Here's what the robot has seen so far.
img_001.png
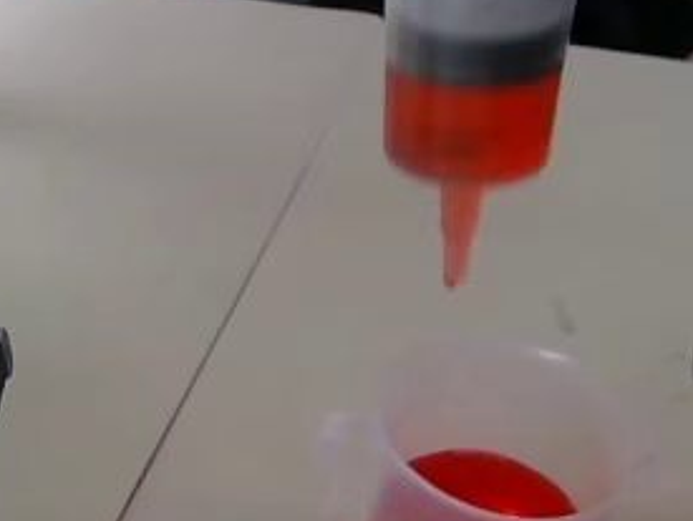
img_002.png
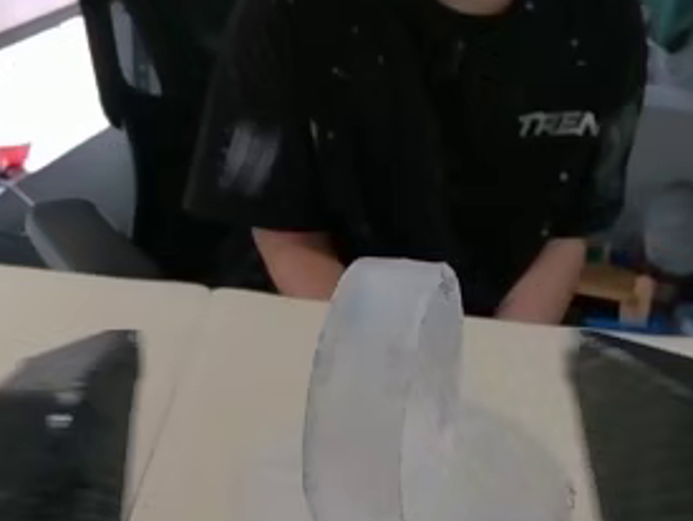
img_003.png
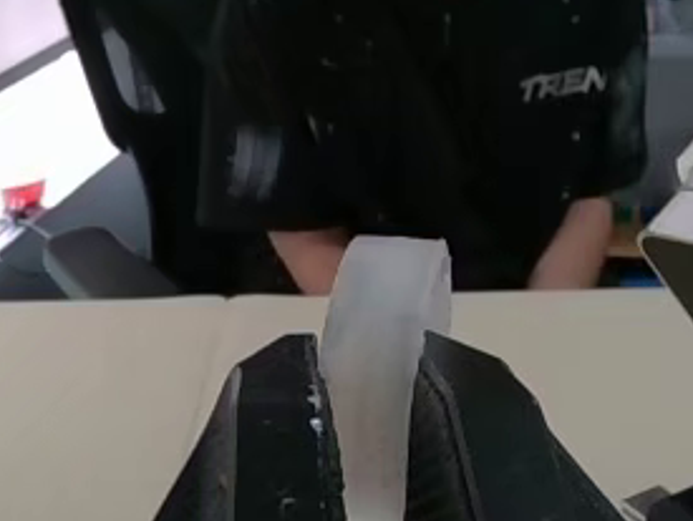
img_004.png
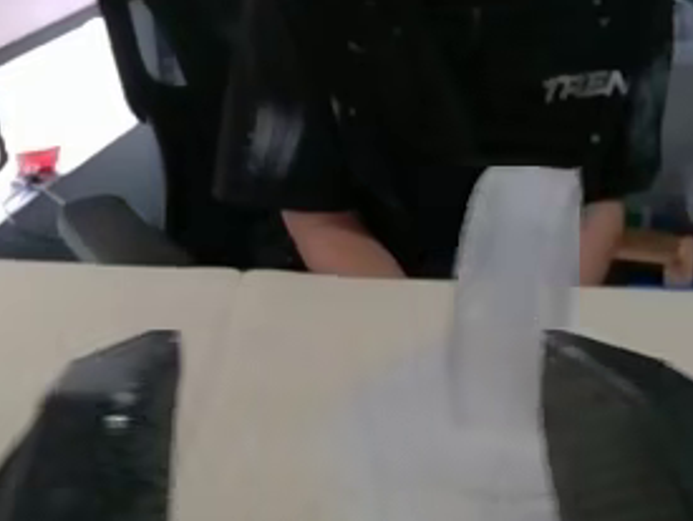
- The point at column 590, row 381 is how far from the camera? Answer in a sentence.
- The point at column 590, row 381 is at a depth of 0.100 m.
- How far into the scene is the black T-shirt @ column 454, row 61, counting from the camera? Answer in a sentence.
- The distance from the camera to the black T-shirt @ column 454, row 61 is 0.938 m.
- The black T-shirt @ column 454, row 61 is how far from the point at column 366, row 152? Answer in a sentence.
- In the real scene, the point at column 366, row 152 and the black T-shirt @ column 454, row 61 are separated by 0.115 m, point to point.
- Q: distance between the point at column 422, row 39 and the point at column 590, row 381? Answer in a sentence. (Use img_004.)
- The straight-line distance between the point at column 422, row 39 and the point at column 590, row 381 is 0.851 m.
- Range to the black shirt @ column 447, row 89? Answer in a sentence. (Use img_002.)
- The distance from the camera to the black shirt @ column 447, row 89 is 0.947 m.
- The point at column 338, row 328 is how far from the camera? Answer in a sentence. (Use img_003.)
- The distance between the lens and the point at column 338, row 328 is 0.098 m.
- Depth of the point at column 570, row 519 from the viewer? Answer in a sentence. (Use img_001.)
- The photo places the point at column 570, row 519 at a depth of 0.261 m.
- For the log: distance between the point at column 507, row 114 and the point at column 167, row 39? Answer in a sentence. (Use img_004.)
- The point at column 167, row 39 lies at a distance from the point at column 507, row 114 of about 0.478 m.
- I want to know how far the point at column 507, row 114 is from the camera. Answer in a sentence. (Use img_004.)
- The point at column 507, row 114 sits 0.973 m from the camera.
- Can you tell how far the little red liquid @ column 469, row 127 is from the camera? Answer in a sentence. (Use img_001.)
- The estimated depth of the little red liquid @ column 469, row 127 from the camera is 0.217 m.
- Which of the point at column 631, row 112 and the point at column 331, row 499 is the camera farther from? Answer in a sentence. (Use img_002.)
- Comparing the point at column 631, row 112 with the point at column 331, row 499, the object at greater depth is the point at column 631, row 112.
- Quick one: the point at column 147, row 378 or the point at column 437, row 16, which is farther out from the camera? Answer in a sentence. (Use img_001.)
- For the point at column 437, row 16 versus the point at column 147, row 378, the deeper object is the point at column 147, row 378.
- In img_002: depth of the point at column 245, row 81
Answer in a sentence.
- The point at column 245, row 81 is at a depth of 0.923 m.
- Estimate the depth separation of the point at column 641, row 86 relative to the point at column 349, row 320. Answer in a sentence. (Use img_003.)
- The range offset of the point at column 641, row 86 beyond the point at column 349, row 320 is 0.959 m.
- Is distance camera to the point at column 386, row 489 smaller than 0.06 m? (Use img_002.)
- Nope.
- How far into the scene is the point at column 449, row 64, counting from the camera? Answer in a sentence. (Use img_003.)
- The depth of the point at column 449, row 64 is 0.932 m.
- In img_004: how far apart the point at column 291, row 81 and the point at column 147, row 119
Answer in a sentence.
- distance from the point at column 291, row 81 to the point at column 147, row 119 is roughly 0.368 m
